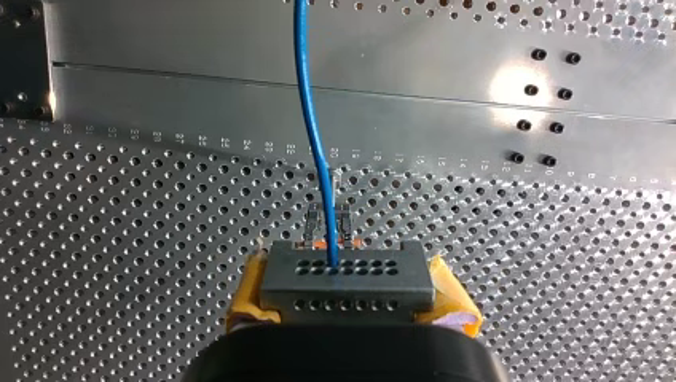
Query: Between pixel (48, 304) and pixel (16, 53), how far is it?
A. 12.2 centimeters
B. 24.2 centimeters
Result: B
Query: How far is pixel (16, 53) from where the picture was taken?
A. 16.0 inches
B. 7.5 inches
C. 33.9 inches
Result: A
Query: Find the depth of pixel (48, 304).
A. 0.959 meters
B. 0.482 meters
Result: B
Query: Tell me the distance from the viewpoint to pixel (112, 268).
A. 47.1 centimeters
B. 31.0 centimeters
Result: A
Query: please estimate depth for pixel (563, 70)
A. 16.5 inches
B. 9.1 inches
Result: A
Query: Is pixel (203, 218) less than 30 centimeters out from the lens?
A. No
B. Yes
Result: A
